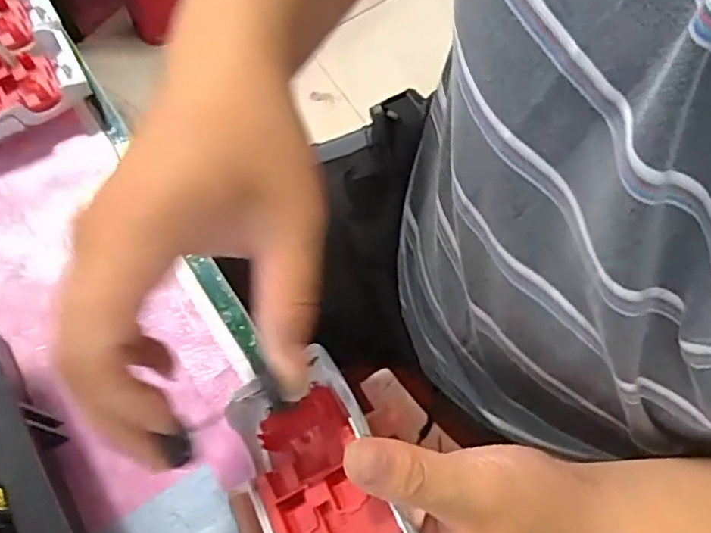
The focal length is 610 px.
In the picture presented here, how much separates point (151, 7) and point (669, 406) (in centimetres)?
125.3

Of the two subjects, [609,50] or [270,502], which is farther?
[270,502]

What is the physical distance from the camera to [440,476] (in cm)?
22.6

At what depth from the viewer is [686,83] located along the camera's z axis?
0.184m

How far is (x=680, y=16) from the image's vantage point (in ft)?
0.599

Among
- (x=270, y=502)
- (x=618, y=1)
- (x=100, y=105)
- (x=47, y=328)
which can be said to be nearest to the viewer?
(x=618, y=1)

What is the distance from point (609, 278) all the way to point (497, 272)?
0.232 ft

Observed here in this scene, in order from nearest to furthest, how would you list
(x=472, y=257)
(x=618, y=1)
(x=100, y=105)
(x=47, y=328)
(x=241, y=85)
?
(x=618, y=1) → (x=241, y=85) → (x=472, y=257) → (x=47, y=328) → (x=100, y=105)

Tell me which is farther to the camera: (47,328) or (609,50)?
(47,328)

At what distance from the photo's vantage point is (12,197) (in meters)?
0.387

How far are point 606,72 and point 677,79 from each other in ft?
0.100

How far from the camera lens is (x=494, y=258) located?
1.012 ft

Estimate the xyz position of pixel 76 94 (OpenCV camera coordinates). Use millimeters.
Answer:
(-180, -111, 388)

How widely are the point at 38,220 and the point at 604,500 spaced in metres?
0.359

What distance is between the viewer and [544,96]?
238 mm

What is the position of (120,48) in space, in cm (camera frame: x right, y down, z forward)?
(-48.5, -44.9, 124.3)

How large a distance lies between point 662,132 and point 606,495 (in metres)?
0.162

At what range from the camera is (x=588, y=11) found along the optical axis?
0.204 meters

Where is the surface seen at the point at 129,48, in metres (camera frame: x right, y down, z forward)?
(-0.470, -0.453, 1.258)

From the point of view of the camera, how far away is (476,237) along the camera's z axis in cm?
31.0

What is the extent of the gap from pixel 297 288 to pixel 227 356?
161 mm

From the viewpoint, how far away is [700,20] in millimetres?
172

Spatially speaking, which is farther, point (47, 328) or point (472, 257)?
point (47, 328)
